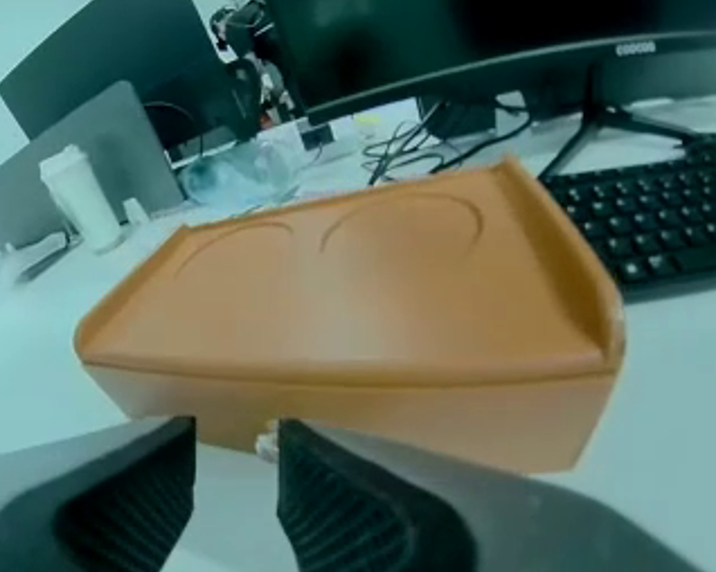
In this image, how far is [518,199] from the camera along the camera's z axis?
174 mm

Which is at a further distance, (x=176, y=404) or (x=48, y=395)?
(x=48, y=395)

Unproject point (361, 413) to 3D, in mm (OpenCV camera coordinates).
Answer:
(3, 49, 133)

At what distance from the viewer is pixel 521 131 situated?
1.366ft

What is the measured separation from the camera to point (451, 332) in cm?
13.0

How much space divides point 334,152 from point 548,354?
52.9 centimetres

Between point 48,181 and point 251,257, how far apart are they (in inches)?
19.58

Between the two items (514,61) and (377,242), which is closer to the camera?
(377,242)

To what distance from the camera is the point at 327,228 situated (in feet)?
0.68

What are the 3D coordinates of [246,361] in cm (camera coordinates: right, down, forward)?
(-4.4, 3.2, 13.5)

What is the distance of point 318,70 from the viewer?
267 mm

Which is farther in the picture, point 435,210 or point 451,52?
point 451,52

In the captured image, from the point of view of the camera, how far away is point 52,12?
53.86 inches

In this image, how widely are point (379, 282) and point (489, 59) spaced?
0.24 m

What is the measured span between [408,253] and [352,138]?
51.2cm

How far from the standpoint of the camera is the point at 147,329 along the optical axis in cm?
16.3

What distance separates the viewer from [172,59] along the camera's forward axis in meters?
0.53
